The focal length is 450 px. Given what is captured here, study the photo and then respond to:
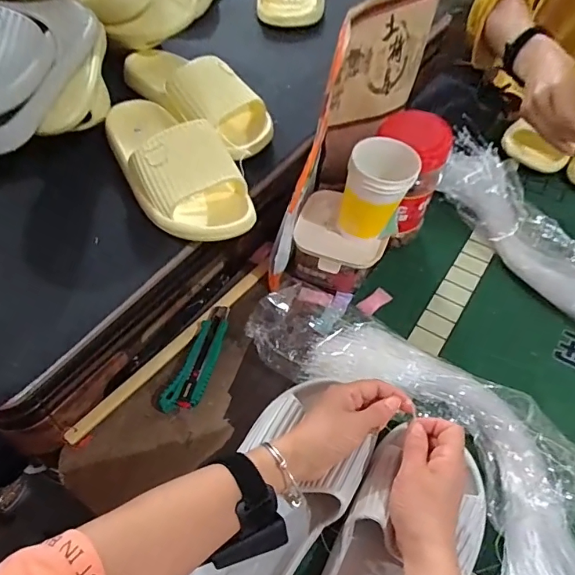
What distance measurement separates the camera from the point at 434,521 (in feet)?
1.115

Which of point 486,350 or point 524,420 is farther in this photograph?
point 486,350

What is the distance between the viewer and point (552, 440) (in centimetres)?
44.8

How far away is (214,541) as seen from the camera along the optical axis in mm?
295

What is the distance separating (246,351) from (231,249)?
12.7 centimetres

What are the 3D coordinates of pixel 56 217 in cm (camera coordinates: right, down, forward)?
(-26.3, -7.6, 49.8)

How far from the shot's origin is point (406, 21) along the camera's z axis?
23.75 inches

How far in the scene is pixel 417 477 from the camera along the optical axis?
36.3cm

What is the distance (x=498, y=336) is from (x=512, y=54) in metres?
0.481

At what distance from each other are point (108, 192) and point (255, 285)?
0.210 m

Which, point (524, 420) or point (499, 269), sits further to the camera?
point (499, 269)

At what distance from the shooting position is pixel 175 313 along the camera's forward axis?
20.50 inches

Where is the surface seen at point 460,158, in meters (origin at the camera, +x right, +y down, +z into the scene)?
(0.243, -0.174, 0.753)

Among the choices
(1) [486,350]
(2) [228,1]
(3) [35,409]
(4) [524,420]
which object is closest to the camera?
(3) [35,409]

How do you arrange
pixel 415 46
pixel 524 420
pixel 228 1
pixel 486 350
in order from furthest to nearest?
1. pixel 228 1
2. pixel 415 46
3. pixel 486 350
4. pixel 524 420

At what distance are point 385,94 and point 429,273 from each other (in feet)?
0.743

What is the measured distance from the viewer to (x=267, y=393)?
493mm

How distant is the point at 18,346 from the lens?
0.377 metres

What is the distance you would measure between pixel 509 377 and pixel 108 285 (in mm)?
456

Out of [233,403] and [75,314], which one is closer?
[75,314]

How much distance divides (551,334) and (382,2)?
42.0cm

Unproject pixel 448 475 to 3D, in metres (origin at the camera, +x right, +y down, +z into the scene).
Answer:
(0.128, 0.155, 0.361)

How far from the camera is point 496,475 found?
1.456 ft
